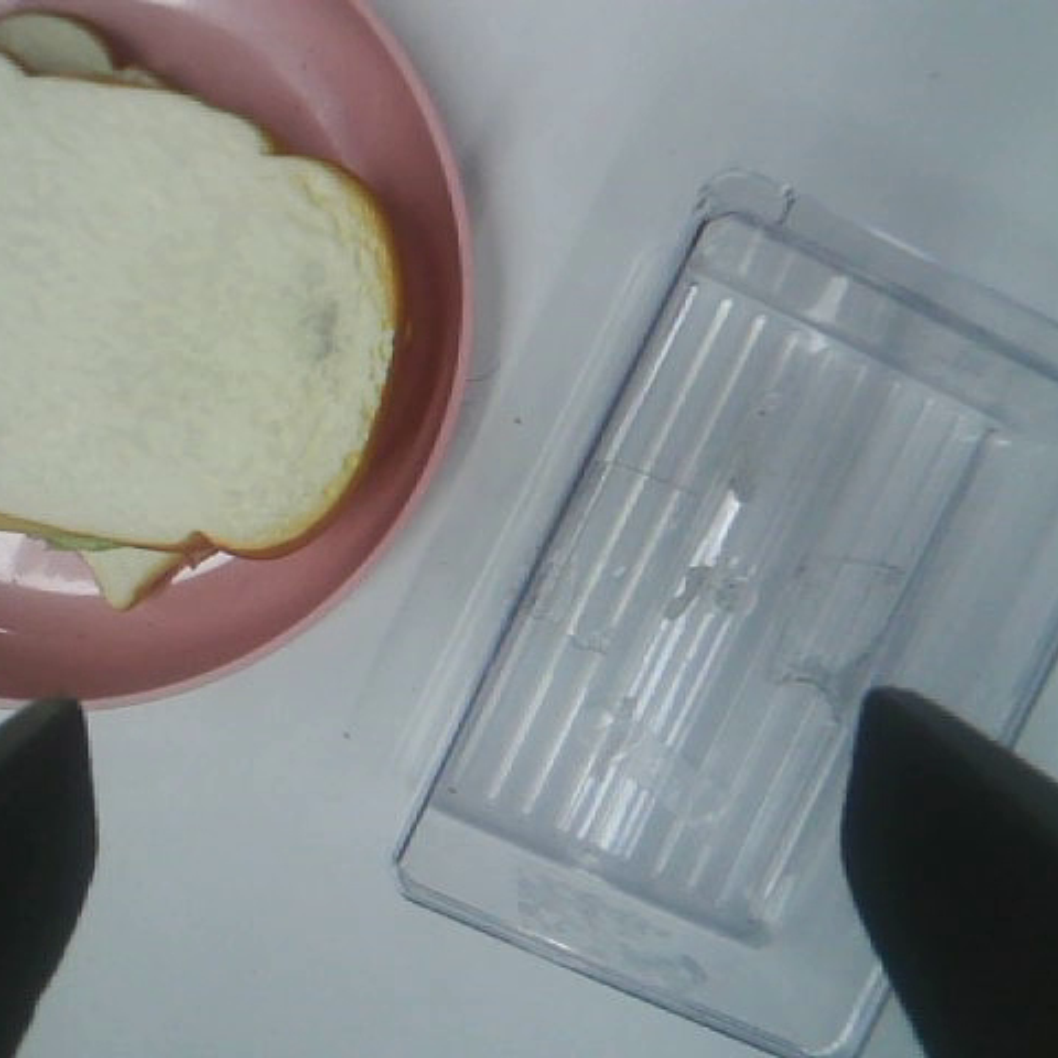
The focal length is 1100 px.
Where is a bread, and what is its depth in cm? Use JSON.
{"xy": [100, 318], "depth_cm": 25.1}
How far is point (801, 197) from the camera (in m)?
0.310
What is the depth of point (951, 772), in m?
0.101
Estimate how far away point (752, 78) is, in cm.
30.6
